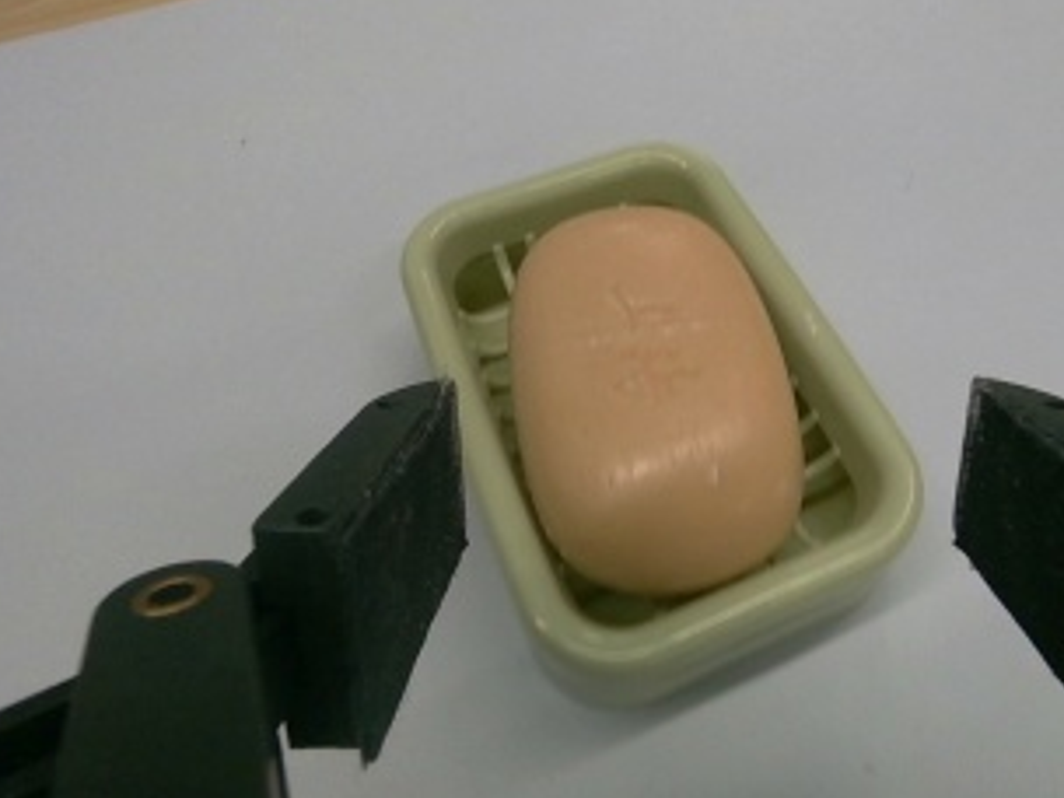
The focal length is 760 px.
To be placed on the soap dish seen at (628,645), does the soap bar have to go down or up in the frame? down
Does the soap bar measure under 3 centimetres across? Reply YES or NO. NO
